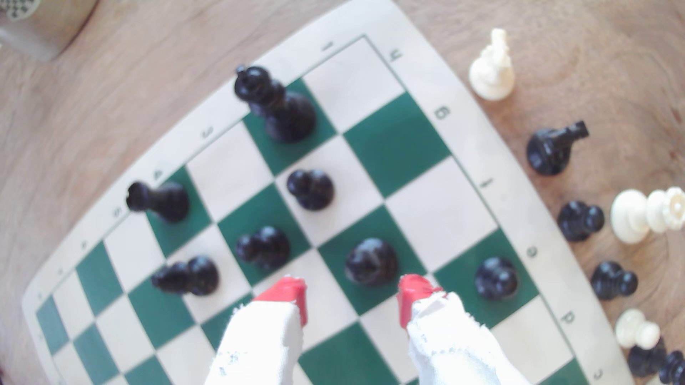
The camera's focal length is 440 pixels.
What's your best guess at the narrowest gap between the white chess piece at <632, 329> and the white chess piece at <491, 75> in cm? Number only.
12.0
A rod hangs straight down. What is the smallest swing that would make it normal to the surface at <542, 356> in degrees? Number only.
0
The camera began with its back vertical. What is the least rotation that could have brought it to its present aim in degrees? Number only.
76
